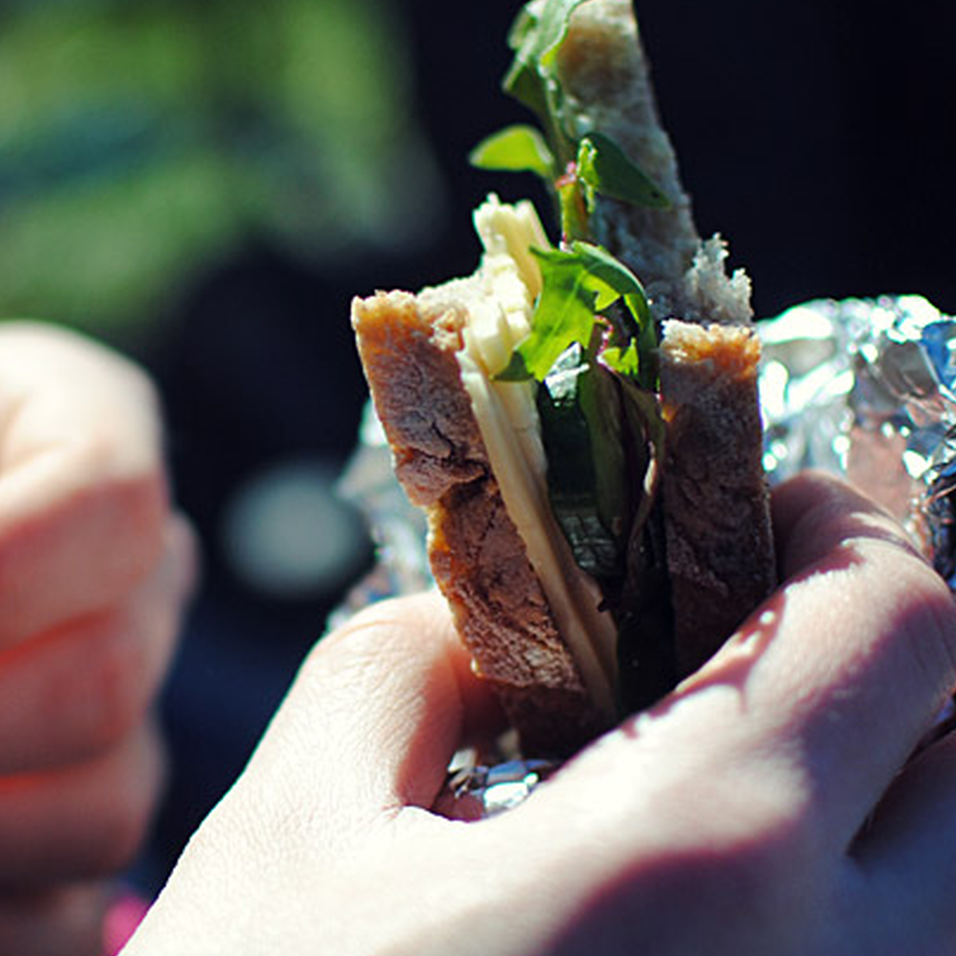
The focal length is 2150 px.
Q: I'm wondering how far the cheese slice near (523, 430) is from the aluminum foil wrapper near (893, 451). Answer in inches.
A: 2.2 inches
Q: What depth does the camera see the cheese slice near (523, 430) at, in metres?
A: 0.219 metres
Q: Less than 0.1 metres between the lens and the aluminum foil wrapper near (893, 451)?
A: no
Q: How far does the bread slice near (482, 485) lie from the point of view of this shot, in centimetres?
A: 21.9 centimetres
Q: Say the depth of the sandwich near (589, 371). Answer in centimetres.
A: 21.7 centimetres
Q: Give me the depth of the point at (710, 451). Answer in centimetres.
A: 20.9 centimetres
